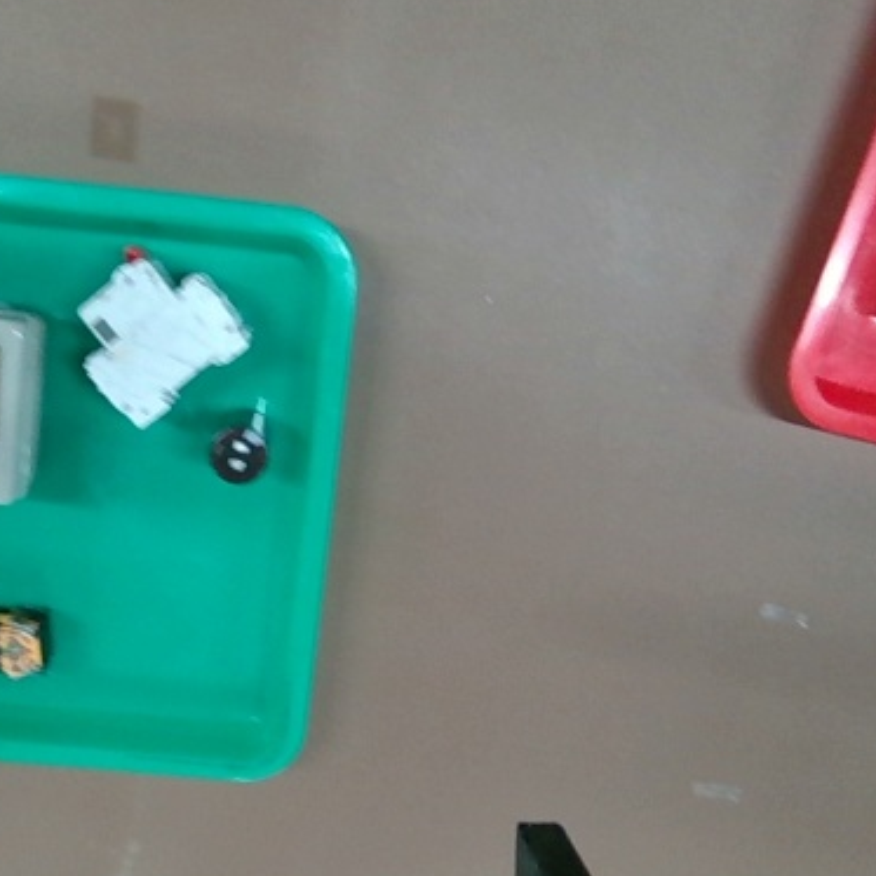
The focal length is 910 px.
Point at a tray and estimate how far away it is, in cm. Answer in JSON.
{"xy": [179, 581], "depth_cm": 54.0}
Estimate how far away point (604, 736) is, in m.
0.577
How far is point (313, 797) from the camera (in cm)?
58.7
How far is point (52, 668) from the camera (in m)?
0.555
